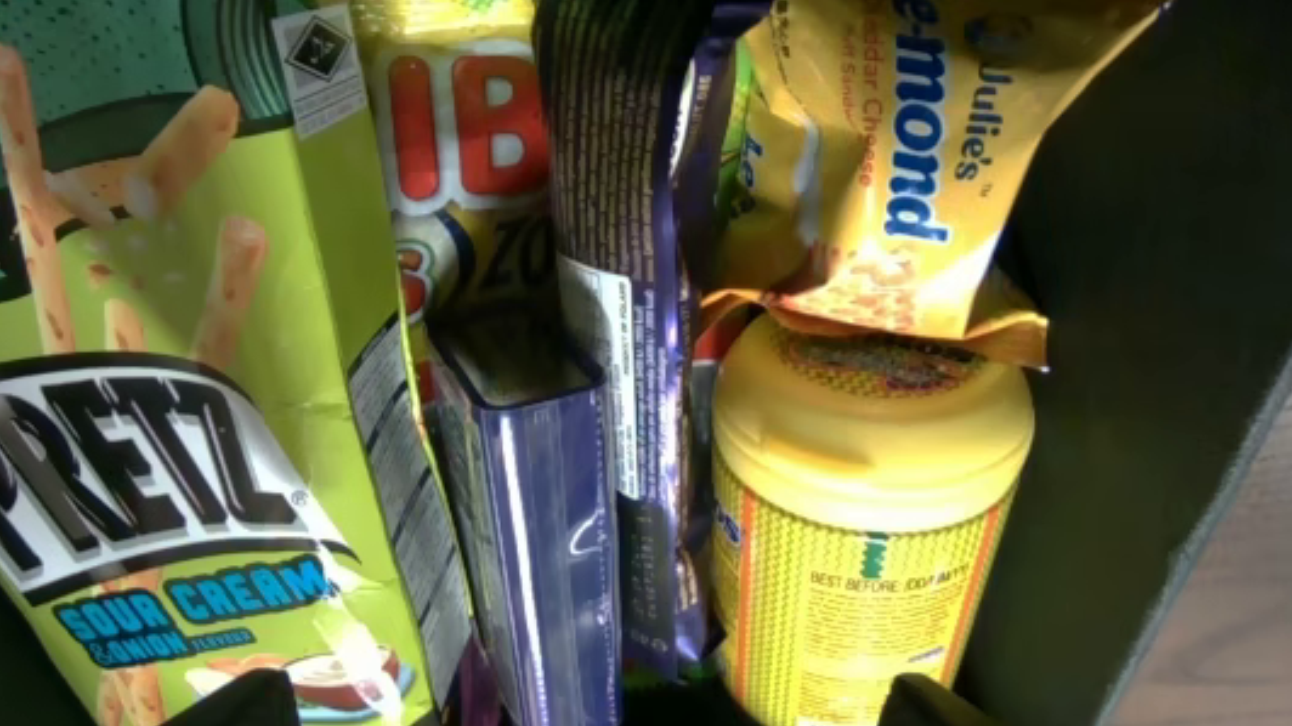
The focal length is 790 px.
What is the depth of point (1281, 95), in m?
0.088
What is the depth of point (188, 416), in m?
0.103
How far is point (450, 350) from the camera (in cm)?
12.4
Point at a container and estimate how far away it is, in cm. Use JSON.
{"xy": [875, 426], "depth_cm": 12.4}
